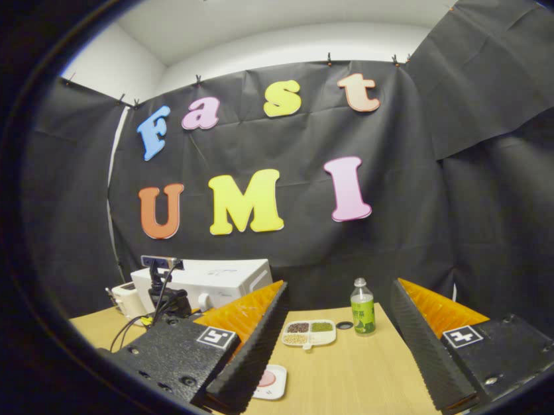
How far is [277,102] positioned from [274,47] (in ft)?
2.930

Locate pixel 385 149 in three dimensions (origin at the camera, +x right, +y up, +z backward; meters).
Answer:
(0.449, 0.285, -0.780)

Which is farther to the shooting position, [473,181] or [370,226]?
[370,226]

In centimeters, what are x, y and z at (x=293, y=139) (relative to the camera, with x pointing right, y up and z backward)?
(6.5, 34.3, -90.7)

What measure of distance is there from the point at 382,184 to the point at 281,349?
785mm

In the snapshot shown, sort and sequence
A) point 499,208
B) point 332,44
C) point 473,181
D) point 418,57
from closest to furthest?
point 499,208 < point 473,181 < point 418,57 < point 332,44

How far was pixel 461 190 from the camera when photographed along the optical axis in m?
0.571

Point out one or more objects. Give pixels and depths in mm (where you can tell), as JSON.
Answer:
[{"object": "table", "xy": [344, 381]}, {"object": "bottle", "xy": [361, 307], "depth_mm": 461}]

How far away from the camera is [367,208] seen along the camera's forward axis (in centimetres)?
78.5

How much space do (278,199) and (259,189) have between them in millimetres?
102

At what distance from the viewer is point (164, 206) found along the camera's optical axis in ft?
3.249

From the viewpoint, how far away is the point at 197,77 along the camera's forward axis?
3.396 feet

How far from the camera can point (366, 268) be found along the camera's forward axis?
0.767 metres

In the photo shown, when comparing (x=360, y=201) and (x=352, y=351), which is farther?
(x=360, y=201)

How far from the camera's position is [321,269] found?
0.811m

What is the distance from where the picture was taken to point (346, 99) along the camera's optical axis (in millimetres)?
852

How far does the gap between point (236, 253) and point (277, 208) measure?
292 mm

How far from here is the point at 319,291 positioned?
80.0 cm
